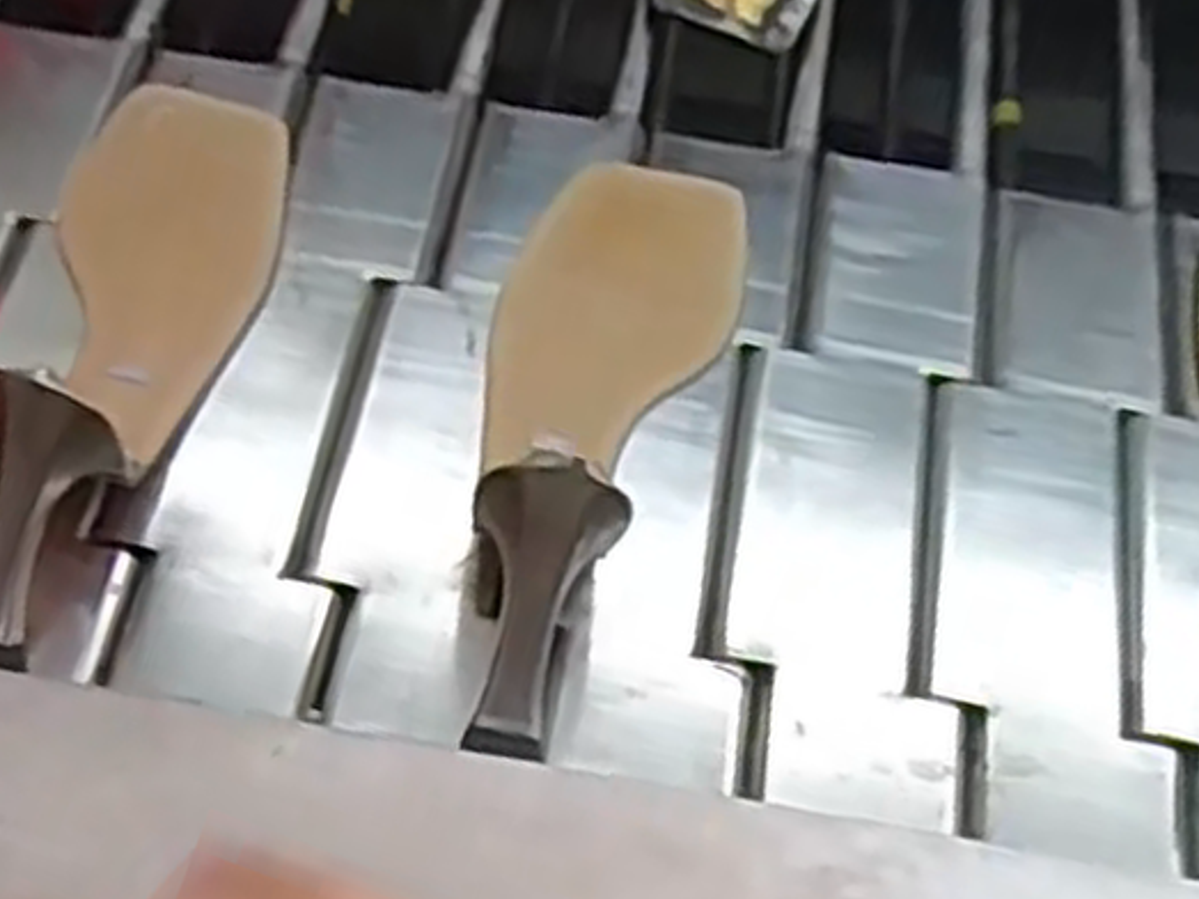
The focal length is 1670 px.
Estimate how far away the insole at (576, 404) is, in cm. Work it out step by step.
Endpoints: (711, 179), (459, 745)
Real span ~ 19.5 cm
Span in the image = sqrt((711 - 459)**2 + (745 - 179)**2) = 620 px
Depth = focal length * real span / span in the image = 1670 * 19.5 / 620 = 52.5 cm
